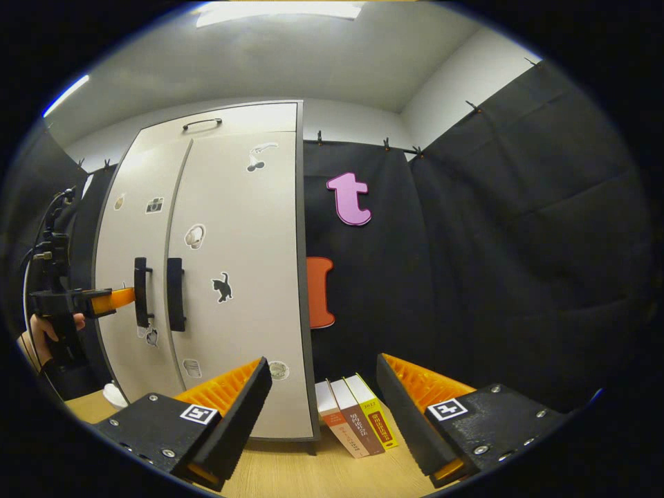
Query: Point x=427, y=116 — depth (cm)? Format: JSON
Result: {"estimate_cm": 146.6}
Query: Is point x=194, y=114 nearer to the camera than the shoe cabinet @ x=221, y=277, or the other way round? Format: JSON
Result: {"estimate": "shoe cabinet @ x=221, y=277"}
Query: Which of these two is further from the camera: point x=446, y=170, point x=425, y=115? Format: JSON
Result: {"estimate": "point x=425, y=115"}
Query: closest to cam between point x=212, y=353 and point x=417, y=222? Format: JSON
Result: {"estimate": "point x=212, y=353"}
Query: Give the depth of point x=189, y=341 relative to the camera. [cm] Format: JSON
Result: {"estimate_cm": 29.9}
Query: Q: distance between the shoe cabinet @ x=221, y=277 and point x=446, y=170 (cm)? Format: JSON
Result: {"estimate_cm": 95.6}
